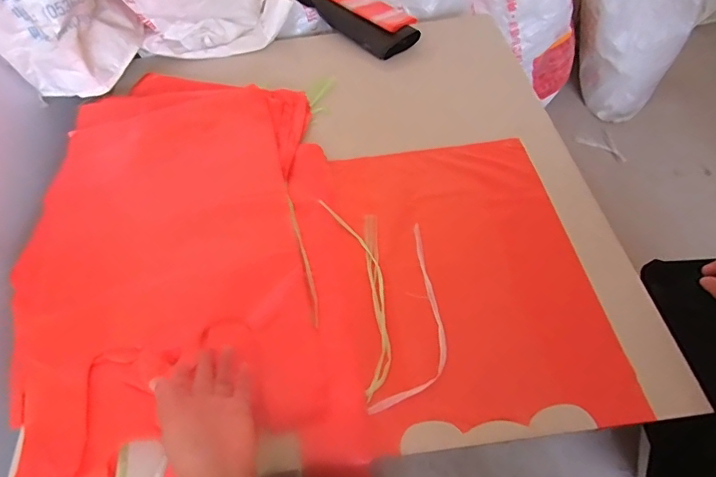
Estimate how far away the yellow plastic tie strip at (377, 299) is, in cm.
58.4
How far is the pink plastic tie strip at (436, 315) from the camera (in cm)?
55.6
